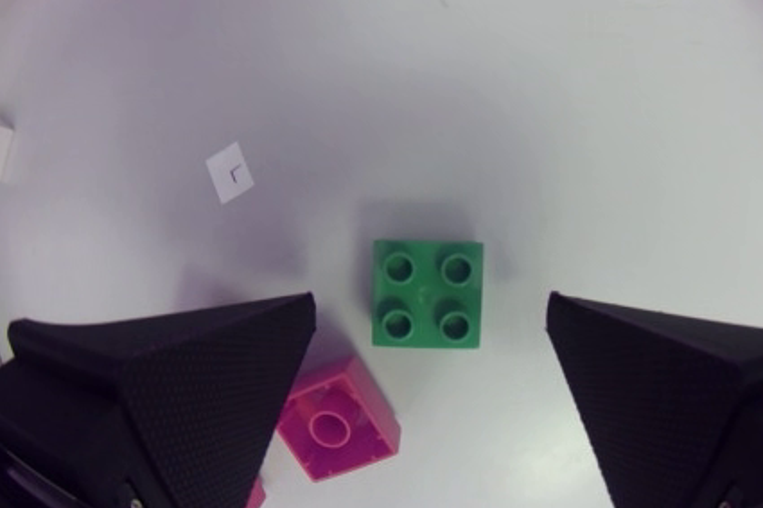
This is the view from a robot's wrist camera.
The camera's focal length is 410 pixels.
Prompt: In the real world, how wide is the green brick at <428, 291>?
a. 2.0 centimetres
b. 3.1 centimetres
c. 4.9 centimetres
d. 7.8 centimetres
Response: b

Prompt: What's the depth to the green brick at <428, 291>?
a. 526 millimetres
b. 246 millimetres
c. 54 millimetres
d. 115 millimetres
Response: d

